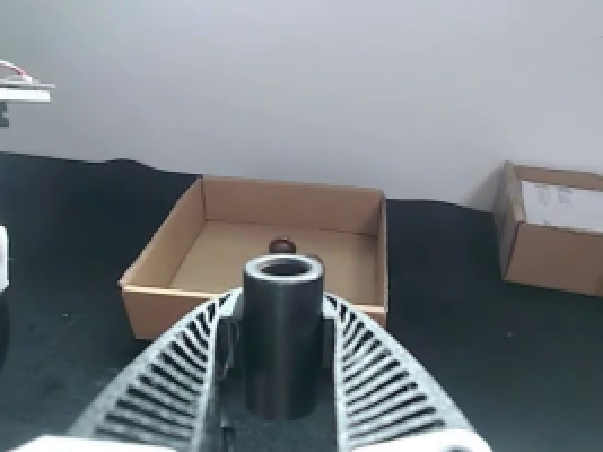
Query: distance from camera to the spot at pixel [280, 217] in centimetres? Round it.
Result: 42 cm
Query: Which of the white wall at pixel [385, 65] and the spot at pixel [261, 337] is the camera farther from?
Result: The white wall at pixel [385, 65]
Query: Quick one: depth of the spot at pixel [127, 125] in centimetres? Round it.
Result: 51 cm
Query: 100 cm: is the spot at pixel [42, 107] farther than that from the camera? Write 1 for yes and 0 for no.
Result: 0
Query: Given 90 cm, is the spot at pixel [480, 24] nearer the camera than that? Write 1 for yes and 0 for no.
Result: 1
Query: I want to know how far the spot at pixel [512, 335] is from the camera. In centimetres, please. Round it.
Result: 32 cm
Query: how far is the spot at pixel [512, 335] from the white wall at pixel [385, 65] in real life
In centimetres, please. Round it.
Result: 24 cm
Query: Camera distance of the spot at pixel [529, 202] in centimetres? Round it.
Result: 40 cm
